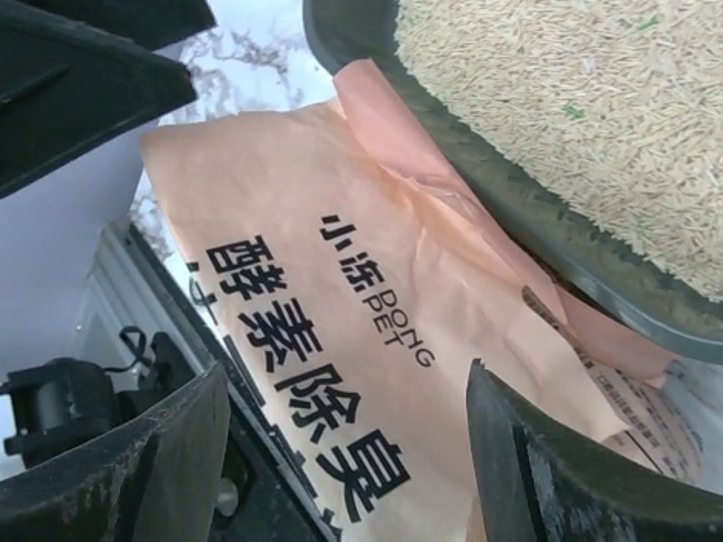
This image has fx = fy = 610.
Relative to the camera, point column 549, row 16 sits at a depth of 316 millimeters.
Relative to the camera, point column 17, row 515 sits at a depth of 65 millimeters.
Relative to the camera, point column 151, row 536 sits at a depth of 94 millimeters.
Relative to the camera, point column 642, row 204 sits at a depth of 271 millimeters.
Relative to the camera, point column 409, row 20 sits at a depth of 392 millimeters.
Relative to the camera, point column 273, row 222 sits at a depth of 221 millimeters.
